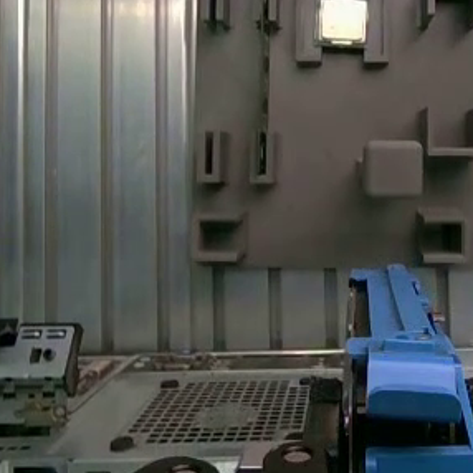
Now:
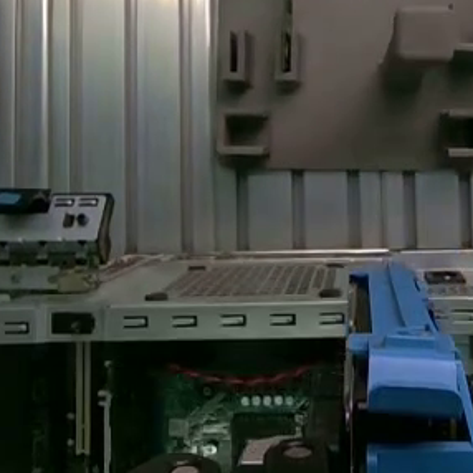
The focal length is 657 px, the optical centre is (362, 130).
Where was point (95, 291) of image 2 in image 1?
[62, 429]
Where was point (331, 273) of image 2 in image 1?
[302, 398]
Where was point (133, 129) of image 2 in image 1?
[108, 226]
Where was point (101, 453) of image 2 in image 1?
out of view
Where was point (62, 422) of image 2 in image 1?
out of view
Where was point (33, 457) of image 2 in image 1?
out of view
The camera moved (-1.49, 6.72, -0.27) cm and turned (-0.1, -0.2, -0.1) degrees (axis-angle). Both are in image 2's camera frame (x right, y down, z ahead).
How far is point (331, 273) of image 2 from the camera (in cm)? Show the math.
Same point in image 1: (302, 398)
Lens distortion: small
Without the rotation = (302, 398) rotated by (0.1, 0.2, 0.1) degrees = (304, 396)
Parallax in y = 396 - 273 = 123 px
Pixels from centre = 396 - 130 = 266 px
Depth = (focal length * move down - pixels from centre * move ahead) / parallax = (657 * 6.72 - 266 * (-0.27)) / 123 = (4415.04 - (-71.82)) / 123 = 4486.86 / 123 = 36.5 cm
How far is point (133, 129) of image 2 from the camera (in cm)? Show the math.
Same point in image 1: (108, 226)
Lens distortion: small
Without the rotation = (108, 226) rotated by (0.1, 0.2, 0.1) degrees = (111, 224)
Parallax in y = 224 - 129 = 95 px
Pixels from centre = 224 - 130 = 94 px
Depth = (focal length * move down - pixels from centre * move ahead) / parallax = (657 * 6.72 - 94 * (-0.27)) / 95 = (4415.04 - (-25.38)) / 95 = 4440.42 / 95 = 46.7 cm
